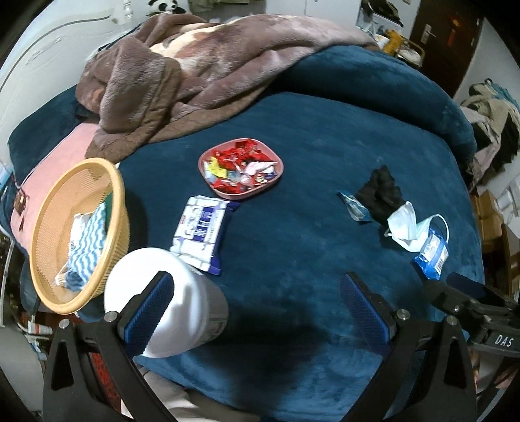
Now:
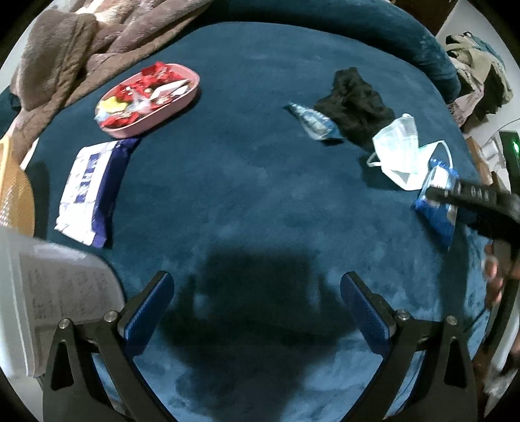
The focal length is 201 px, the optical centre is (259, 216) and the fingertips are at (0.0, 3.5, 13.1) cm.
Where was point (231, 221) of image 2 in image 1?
[304, 268]
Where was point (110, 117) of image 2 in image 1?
[220, 182]
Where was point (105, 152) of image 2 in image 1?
[219, 209]
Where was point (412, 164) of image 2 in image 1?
[412, 234]
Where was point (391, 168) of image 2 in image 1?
[399, 237]
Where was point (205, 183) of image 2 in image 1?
[289, 245]
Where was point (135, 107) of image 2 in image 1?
[237, 177]
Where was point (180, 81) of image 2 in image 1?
[268, 163]
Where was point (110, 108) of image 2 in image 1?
[215, 172]
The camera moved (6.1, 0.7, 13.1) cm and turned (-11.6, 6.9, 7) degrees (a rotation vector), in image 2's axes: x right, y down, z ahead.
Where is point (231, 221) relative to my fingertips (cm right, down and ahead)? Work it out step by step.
Same point in image 1: (304, 268)
Lens distortion: too large to triangulate
Estimated depth ≈ 17.1 cm
Right of the camera = (x - centre x) × depth / focal length = (231 - 259) × 17.1 / 201 = -2.4 cm
Down from the camera = (y - centre y) × depth / focal length = (221 - 216) × 17.1 / 201 = 0.4 cm
Offset = (right, down, depth) - fingertips = (-2.4, 0.4, 17.1) - (0.0, 3.5, 13.1) = (-2.4, -3.1, 4.0) cm
Between the fingers? no
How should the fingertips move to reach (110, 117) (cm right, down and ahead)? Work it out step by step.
Same point in image 1: (220, 182)
Lens distortion: too large to triangulate
Estimated depth ≈ 16.3 cm
Right of the camera ≈ -17.2 cm
Down from the camera ≈ -11.5 cm
Offset = (right, down, depth) - fingertips = (-17.2, -11.5, 16.3) - (0.0, 3.5, 13.1) = (-17.2, -15.0, 3.2) cm
Between the fingers? no
